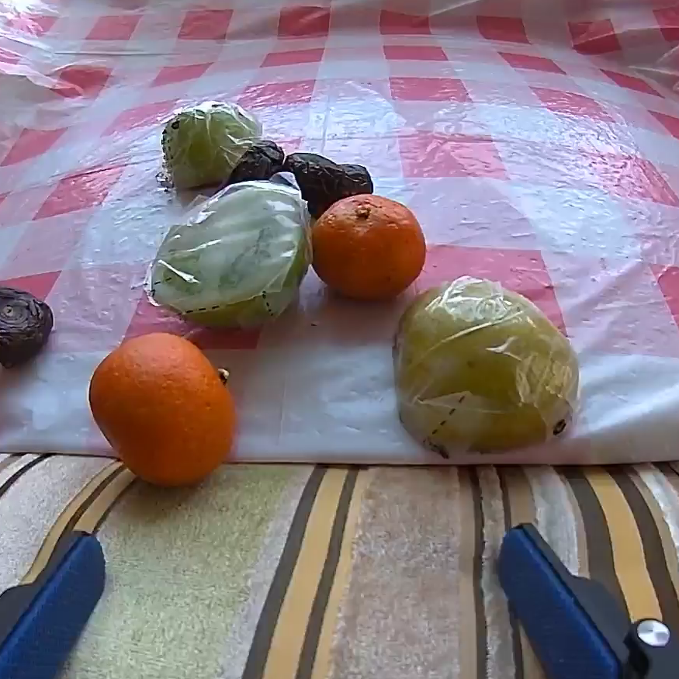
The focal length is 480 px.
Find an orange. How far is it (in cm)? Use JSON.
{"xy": [160, 400], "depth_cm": 11.8}
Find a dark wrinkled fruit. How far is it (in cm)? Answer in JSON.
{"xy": [5, 323], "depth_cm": 16.6}
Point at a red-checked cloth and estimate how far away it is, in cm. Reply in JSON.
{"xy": [613, 134], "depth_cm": 23.8}
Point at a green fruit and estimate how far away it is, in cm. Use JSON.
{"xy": [488, 376], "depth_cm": 12.2}
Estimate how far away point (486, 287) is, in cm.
13.6
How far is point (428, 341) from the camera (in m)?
0.133
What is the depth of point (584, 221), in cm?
18.7
